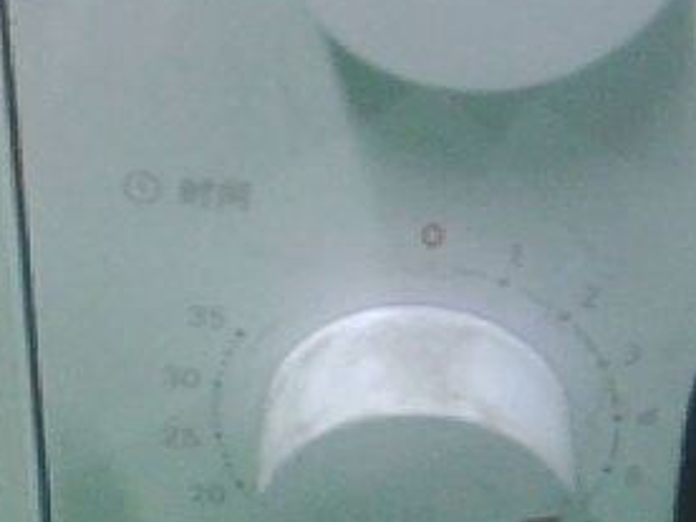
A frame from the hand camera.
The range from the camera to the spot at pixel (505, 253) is 13.8 centimeters.
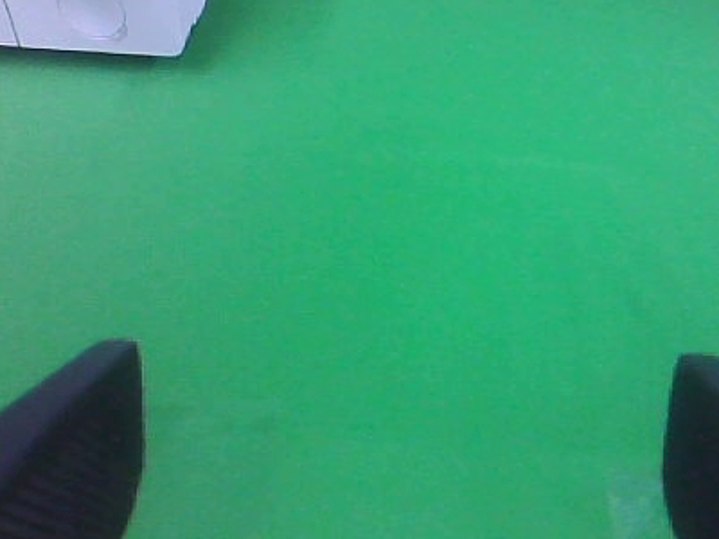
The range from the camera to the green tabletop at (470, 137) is 49.4 centimeters.
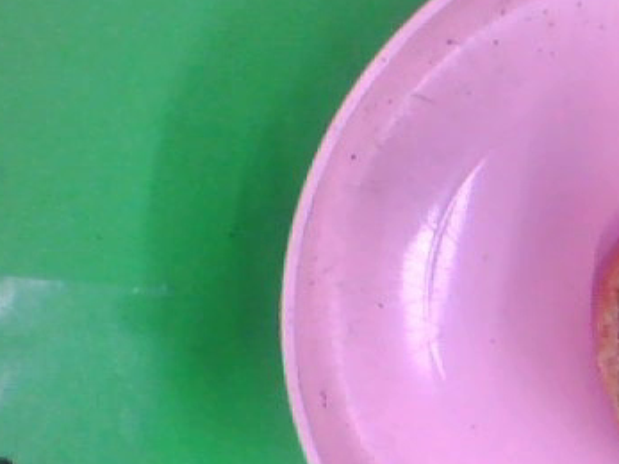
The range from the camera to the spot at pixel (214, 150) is 23.3 centimeters.
